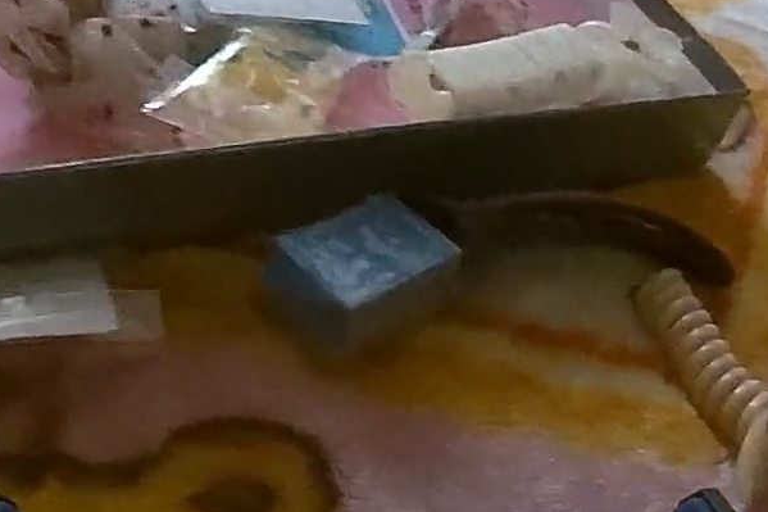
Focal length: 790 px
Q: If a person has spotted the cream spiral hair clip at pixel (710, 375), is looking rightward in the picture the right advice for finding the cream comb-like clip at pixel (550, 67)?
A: No
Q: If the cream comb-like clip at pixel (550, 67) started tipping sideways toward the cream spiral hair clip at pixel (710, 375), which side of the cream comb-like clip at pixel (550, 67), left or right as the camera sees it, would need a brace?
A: Right
